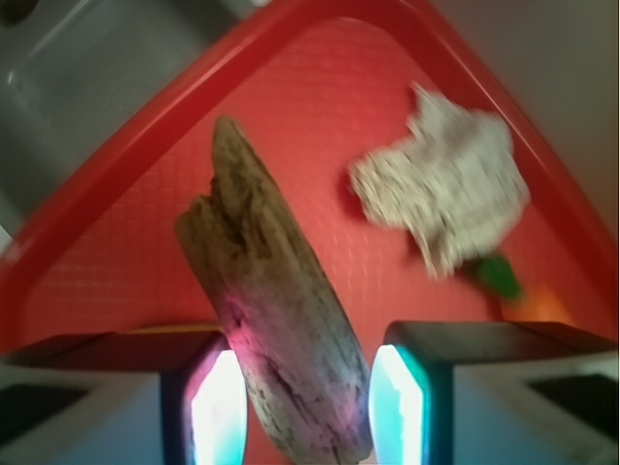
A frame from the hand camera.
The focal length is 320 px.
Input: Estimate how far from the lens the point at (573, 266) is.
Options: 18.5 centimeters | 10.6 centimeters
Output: 18.5 centimeters
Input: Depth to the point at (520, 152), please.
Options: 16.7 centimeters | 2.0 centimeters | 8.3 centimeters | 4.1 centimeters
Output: 16.7 centimeters
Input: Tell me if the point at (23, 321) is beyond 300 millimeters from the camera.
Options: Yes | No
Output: No
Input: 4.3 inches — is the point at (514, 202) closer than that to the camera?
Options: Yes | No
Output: No
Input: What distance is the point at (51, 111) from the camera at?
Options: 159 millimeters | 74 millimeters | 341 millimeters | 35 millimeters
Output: 159 millimeters
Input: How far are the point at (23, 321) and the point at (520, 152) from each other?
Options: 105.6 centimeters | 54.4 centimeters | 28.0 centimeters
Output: 28.0 centimeters
